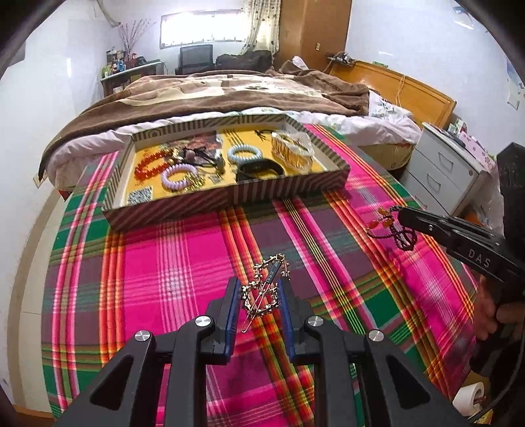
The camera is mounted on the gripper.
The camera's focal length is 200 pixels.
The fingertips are 0.044 m off the table.
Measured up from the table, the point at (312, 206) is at 0.000 m.
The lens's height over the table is 0.166 m.
